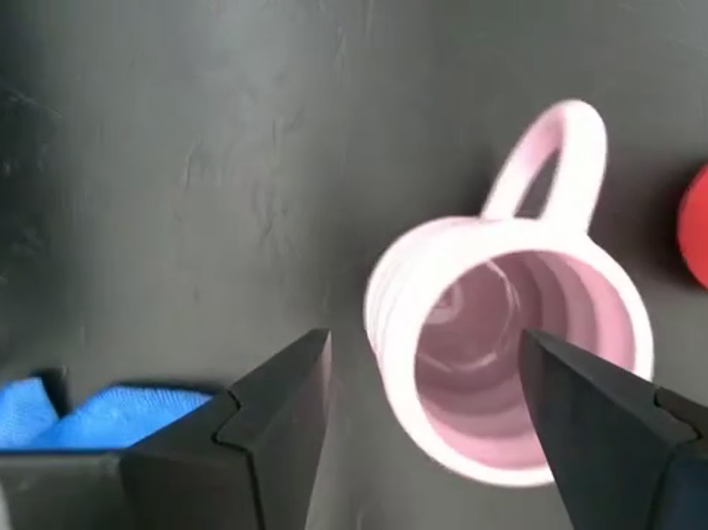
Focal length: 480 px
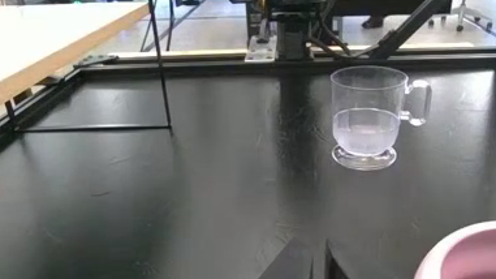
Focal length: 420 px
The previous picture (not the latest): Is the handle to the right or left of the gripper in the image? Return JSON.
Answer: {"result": "right"}
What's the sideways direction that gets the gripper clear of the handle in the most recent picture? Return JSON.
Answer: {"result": "left"}
